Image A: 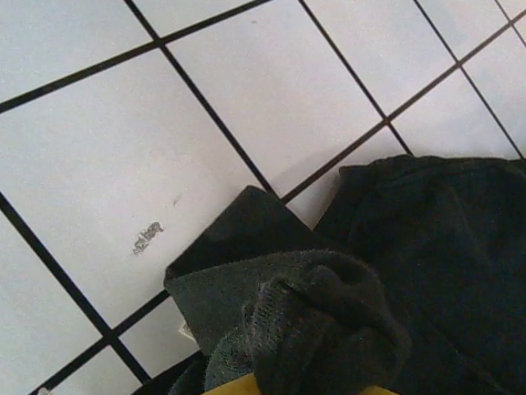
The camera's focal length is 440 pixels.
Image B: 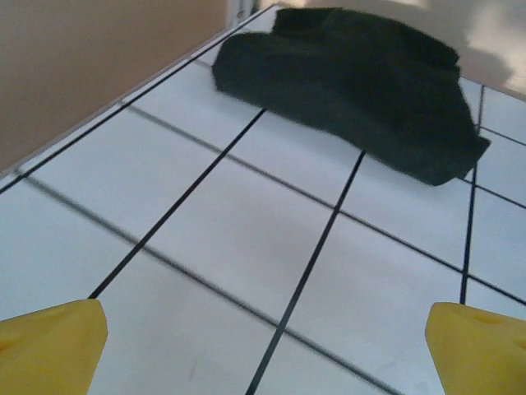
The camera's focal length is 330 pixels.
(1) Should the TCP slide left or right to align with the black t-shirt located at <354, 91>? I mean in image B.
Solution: Right.
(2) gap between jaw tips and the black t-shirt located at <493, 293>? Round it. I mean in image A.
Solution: 21 centimeters.
